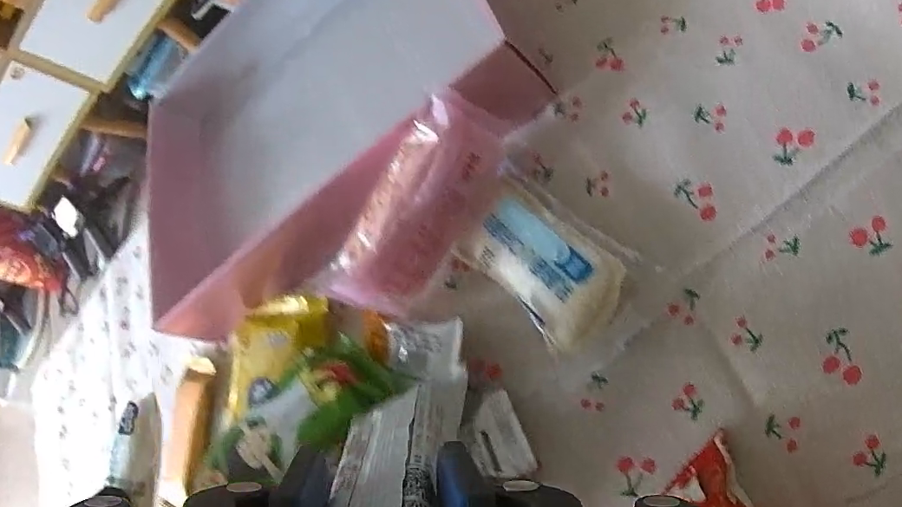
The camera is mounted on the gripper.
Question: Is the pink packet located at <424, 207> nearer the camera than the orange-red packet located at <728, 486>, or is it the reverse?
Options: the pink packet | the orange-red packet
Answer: the orange-red packet

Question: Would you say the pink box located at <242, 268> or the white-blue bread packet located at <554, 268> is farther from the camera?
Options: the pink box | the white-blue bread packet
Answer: the pink box

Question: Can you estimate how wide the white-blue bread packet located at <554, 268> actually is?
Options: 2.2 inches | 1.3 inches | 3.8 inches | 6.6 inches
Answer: 1.3 inches

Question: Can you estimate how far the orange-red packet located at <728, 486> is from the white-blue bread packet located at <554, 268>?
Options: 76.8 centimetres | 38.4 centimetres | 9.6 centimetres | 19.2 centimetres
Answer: 9.6 centimetres

